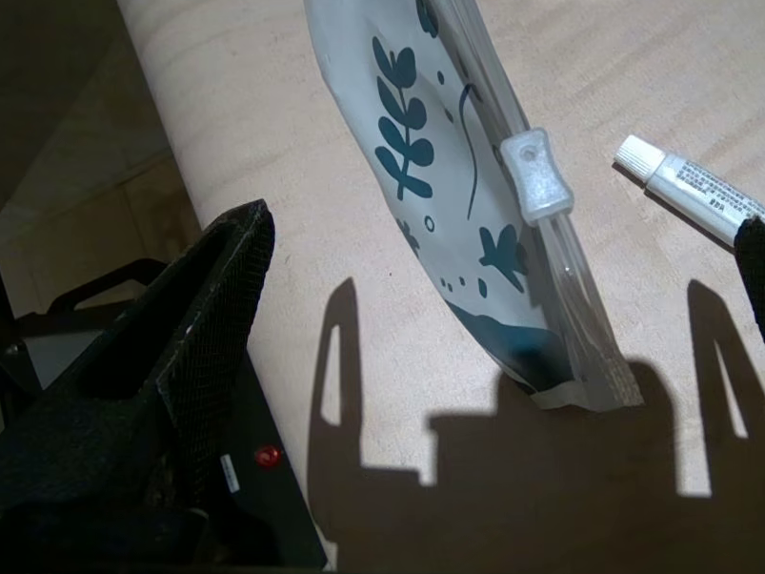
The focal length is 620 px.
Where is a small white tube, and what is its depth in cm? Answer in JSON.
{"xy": [730, 206], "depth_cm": 17.4}
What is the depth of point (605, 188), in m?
0.191
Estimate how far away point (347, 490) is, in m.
0.179
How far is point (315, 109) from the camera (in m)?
0.211
